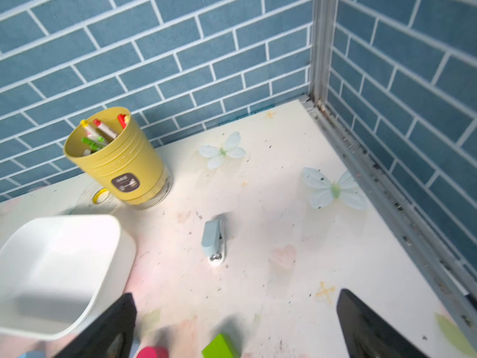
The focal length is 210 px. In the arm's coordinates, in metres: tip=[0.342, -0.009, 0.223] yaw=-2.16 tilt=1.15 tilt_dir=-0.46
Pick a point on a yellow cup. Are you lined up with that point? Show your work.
Yellow cup: pixel (128, 167)
Where the gripper would land if it went straight down: (277, 337)
Offset right in the picture ~ -0.210 m
Offset up in the picture ~ 0.210 m
Picture right, in the arm's axes = (cos(yaw), sin(yaw)) = (cos(-2.16), sin(-2.16)) = (-0.556, -0.831)
Picture up, in the arm's axes = (-sin(yaw), cos(yaw)) = (0.831, -0.556)
Move = offset right * picture right + offset up * picture up = -0.210 * (-0.556, -0.831) + 0.210 * (0.831, -0.556) = (0.291, 0.058) m
Goal = tip + move = (0.342, -0.009) + (0.291, 0.058) = (0.633, 0.049) m
Length of the move = sqrt(0.291**2 + 0.058**2) = 0.297 m
Lined up (within 0.02 m)? 0.297 >= 0.02, so no
